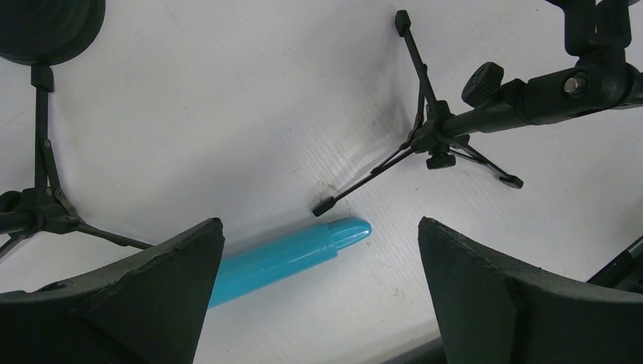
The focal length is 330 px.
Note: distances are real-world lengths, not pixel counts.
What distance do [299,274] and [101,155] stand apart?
20.3cm

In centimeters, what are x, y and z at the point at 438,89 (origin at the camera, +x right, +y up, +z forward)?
(10.9, 9.2, 30.4)

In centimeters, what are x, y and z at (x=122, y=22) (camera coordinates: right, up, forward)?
(-17.4, 14.2, 27.7)

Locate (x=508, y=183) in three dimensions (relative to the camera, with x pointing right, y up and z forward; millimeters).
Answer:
(176, 3, 305)

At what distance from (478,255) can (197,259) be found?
94 millimetres

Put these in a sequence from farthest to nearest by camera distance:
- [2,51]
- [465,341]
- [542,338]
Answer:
1. [2,51]
2. [465,341]
3. [542,338]

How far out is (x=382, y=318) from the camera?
1.010ft

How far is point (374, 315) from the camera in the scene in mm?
307

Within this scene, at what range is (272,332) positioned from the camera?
0.982 feet

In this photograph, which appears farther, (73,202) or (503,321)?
(73,202)

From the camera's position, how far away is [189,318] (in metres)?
0.110

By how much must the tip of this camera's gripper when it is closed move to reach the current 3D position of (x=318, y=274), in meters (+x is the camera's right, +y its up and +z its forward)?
(-0.003, -0.063, 0.152)

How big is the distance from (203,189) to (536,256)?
1.077 ft

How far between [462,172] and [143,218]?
11.67 inches

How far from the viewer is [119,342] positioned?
0.236 feet

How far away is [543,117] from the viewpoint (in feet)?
0.449

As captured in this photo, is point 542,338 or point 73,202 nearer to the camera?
point 542,338

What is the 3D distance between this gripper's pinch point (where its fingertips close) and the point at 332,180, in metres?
0.152

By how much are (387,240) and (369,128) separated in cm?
10.6

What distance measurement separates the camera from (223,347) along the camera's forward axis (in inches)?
11.64

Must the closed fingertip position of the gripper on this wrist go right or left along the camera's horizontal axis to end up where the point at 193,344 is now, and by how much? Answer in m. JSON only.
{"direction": "left", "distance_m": 0.044}

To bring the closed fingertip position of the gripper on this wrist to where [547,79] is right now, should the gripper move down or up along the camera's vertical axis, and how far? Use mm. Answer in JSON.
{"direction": "up", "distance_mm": 62}

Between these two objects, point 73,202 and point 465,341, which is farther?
point 73,202

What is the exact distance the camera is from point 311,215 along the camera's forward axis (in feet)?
0.979

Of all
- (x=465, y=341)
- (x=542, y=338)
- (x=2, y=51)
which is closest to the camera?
(x=542, y=338)

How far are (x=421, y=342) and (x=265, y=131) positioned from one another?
250 mm

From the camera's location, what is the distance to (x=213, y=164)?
11.38 inches
